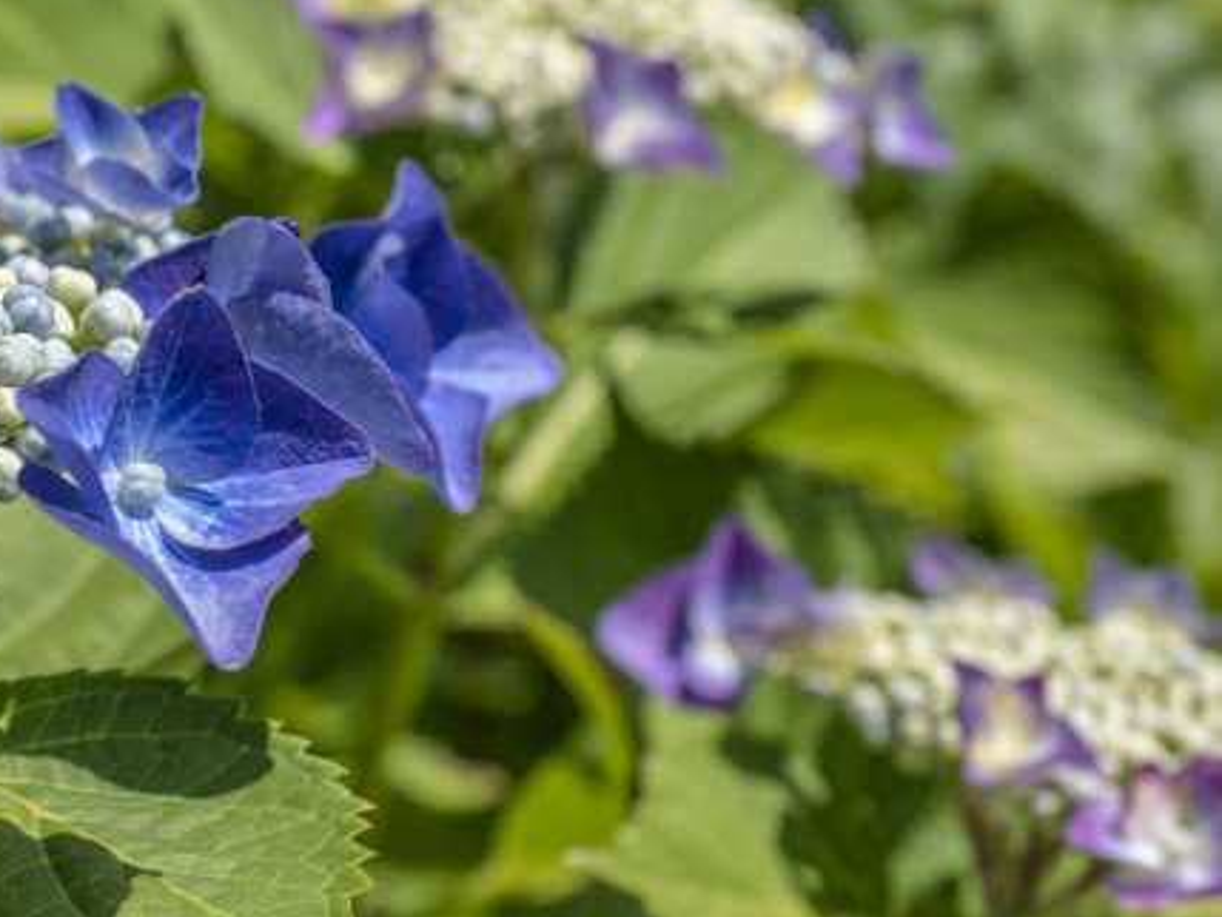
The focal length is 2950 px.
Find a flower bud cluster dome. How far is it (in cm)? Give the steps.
Pixel: (593, 52)
Edge pixels: (297, 7), (930, 115)
Size in the image = sqrt((930 - 297)**2 + (115 - 7)**2) = 642 px
Actual size ~ 12.1 cm
Depth = focal length * actual size / size in the image = 2950 * 12.1 / 642 = 55.6 cm
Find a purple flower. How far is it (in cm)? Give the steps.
Pixel: (192, 468)
Edge pixels: (89, 351), (283, 579)
Size in the image = sqrt((283 - 89)**2 + (579 - 351)**2) = 299 px
Actual size ~ 3.3 cm
Depth = focal length * actual size / size in the image = 2950 * 3.3 / 299 = 32.6 cm
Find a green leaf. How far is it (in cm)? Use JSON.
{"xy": [98, 827], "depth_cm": 34.1}
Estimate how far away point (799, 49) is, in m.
0.571
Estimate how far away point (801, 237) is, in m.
0.645
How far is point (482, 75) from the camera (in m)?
0.531
